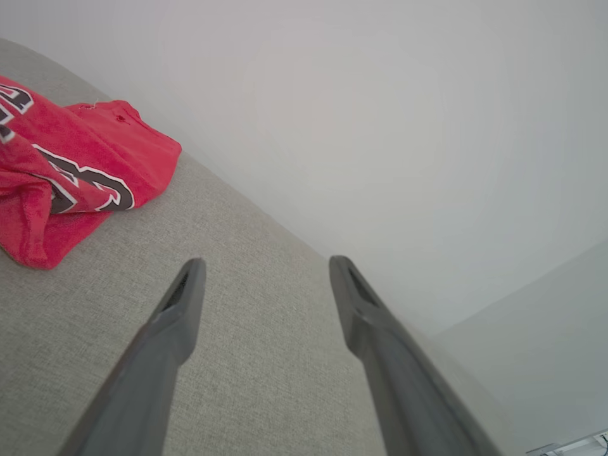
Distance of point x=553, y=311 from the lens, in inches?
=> approximately 34.3 inches
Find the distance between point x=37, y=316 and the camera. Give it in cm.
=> approximately 16.3 centimeters
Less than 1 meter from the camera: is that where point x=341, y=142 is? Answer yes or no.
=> yes
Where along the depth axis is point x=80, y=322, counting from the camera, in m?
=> approximately 0.177 meters
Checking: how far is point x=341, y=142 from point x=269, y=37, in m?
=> approximately 0.207 meters
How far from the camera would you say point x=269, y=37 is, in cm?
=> approximately 46.7 centimeters
